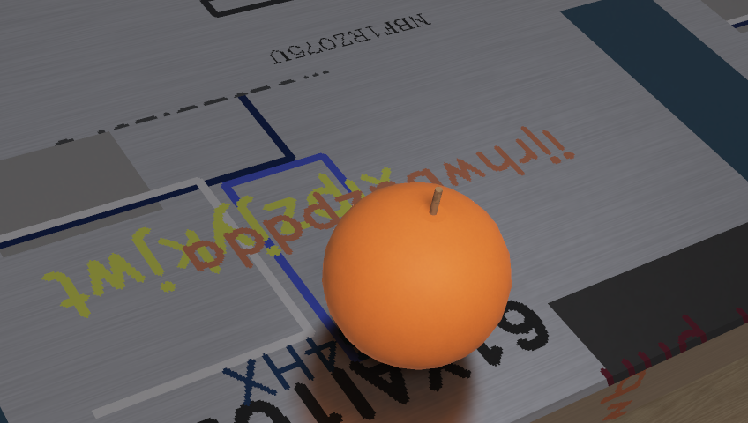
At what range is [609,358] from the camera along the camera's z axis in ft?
1.51

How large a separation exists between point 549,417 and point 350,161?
0.437ft

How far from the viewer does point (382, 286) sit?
40.5 centimetres

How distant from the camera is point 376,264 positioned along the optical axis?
40.6cm

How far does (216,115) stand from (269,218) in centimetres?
6.0

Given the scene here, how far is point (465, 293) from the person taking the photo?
406mm

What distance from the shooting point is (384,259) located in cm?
40.5

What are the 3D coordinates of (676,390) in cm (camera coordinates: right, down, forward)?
(34.4, 20.5, 149.4)

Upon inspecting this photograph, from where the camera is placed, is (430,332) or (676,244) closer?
(430,332)

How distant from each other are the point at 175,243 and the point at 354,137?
0.10 m

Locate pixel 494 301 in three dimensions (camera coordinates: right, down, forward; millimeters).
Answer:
(38, 29, 415)

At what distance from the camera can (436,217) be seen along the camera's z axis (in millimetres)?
413

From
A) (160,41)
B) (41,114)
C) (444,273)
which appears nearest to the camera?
(444,273)

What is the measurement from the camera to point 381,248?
407 millimetres

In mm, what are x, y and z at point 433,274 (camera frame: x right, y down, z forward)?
(18, 19, 403)

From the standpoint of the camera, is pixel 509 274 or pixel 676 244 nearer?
pixel 509 274

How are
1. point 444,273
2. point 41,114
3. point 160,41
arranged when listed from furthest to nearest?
point 160,41, point 41,114, point 444,273

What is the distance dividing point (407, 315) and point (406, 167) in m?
0.12

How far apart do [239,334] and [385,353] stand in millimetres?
55

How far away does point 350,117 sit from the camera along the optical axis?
0.53m

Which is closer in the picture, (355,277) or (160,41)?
(355,277)

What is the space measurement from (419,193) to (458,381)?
0.07 metres

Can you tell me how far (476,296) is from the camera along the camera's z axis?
1.341 ft
